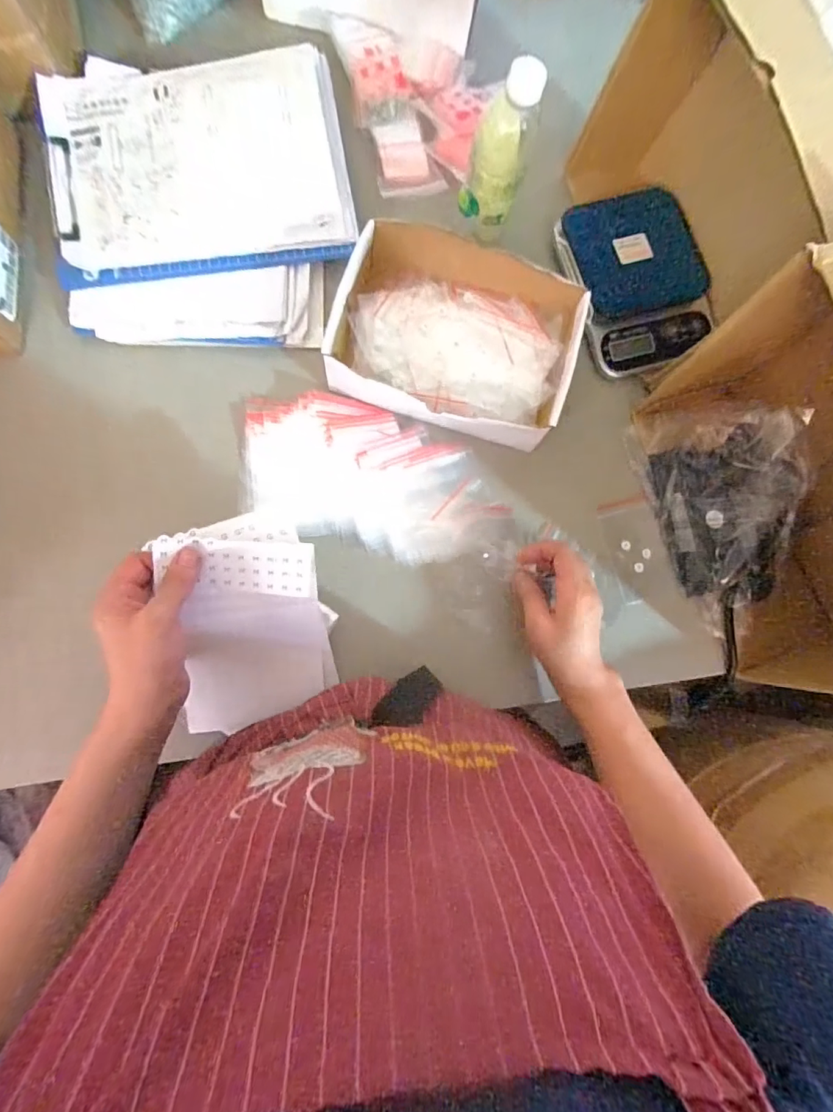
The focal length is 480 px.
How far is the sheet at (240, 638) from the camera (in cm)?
43.3
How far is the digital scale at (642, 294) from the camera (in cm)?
54.1
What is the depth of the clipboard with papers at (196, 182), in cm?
49.8
